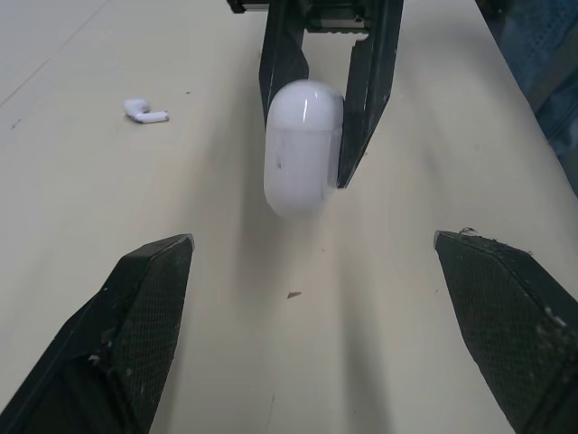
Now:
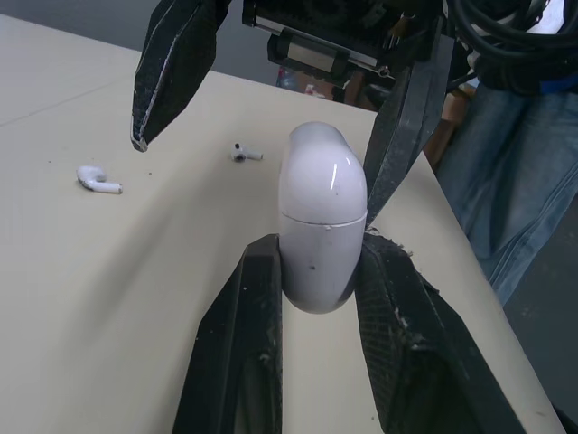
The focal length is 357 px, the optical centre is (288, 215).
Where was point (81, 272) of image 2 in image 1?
[160, 204]
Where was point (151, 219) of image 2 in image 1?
[203, 141]
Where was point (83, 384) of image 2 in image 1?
[194, 297]
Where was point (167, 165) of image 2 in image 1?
[202, 80]
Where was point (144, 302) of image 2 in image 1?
[221, 222]
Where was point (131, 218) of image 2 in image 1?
[185, 144]
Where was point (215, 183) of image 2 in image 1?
[253, 90]
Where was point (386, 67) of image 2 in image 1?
moved
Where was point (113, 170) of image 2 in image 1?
[153, 97]
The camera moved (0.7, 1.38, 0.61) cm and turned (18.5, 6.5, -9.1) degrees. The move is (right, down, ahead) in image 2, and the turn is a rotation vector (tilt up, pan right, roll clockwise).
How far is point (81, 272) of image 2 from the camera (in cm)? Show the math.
Same point in image 1: (160, 204)
Lens distortion: small
Corrected for the turn = (160, 204) rotated by (-18.5, -6.5, 9.1) degrees = (101, 298)
Disparity in y = 298 - 272 = 26 px
Pixels from centre = 298 - 215 = 83 px
Depth = (focal length × move down - pixels from centre × move ahead) / disparity = (357 × 1.38 - 83 × 0.61) / 26 = (492.66 - 50.63) / 26 = 442.03 / 26 = 17.0 cm
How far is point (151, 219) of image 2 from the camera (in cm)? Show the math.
Same point in image 1: (203, 141)
Lens distortion: small
Corrected for the turn = (203, 141) rotated by (-18.5, -6.5, 9.1) degrees = (165, 241)
Disparity in y = 241 - 219 = 22 px
Pixels from centre = 241 - 215 = 26 px
Depth = (focal length × move down - pixels from centre × move ahead) / disparity = (357 × 1.38 - 26 × 0.61) / 22 = (492.66 - 15.86) / 22 = 476.8 / 22 = 21.7 cm
